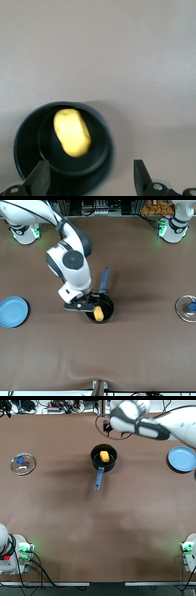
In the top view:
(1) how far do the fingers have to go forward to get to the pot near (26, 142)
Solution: About 16.9cm.
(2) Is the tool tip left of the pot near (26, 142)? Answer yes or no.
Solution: No.
